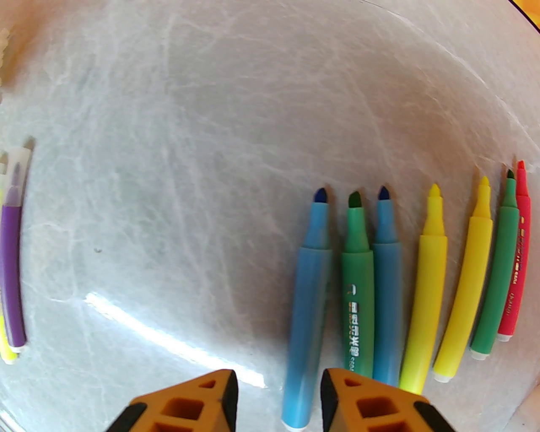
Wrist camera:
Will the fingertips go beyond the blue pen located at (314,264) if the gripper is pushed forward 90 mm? yes
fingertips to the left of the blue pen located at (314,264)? yes
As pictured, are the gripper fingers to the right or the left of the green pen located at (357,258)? left
